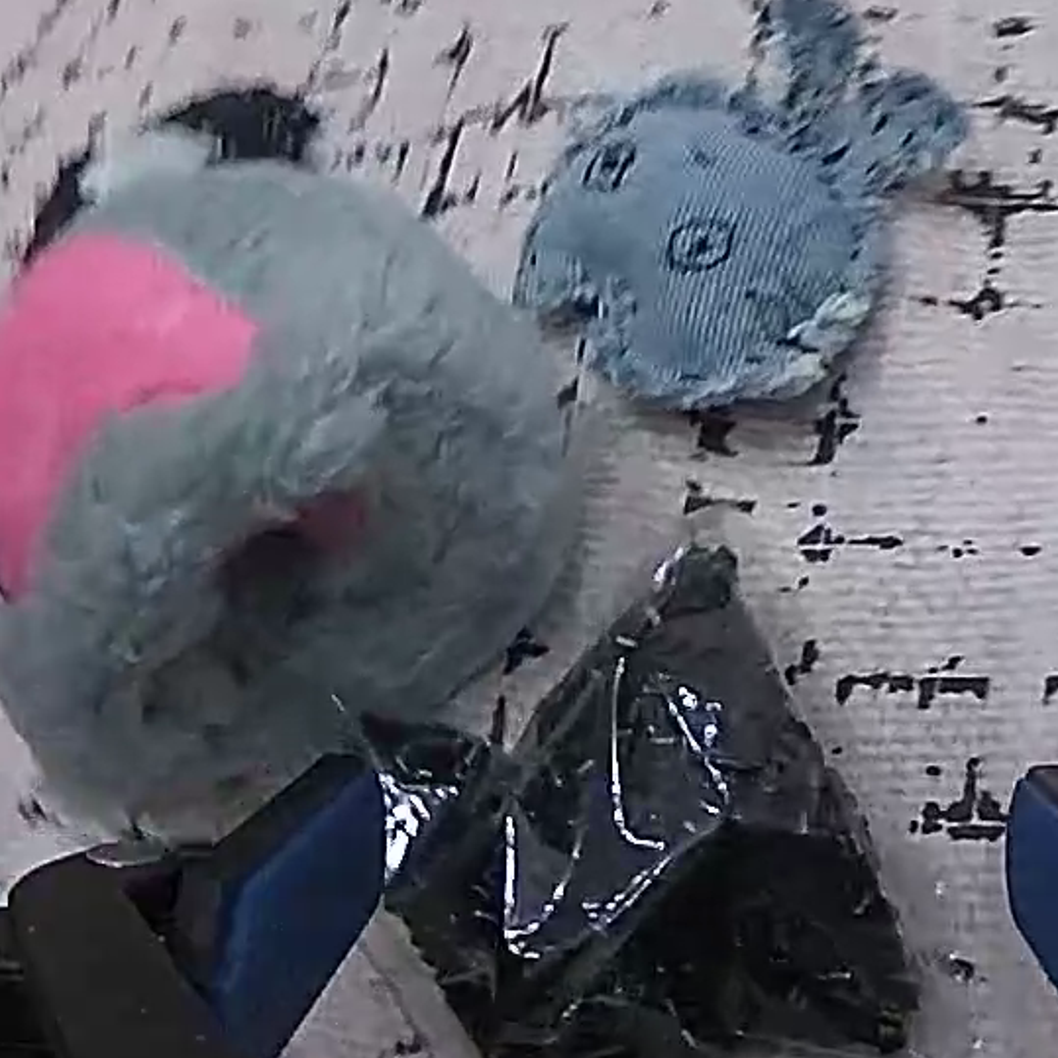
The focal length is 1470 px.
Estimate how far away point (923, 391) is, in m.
0.21
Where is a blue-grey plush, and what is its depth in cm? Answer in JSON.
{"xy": [177, 642], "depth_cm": 16.4}
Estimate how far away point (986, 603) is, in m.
0.19
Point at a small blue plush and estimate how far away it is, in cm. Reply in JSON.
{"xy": [711, 224], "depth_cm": 21.7}
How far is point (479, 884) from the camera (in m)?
0.14
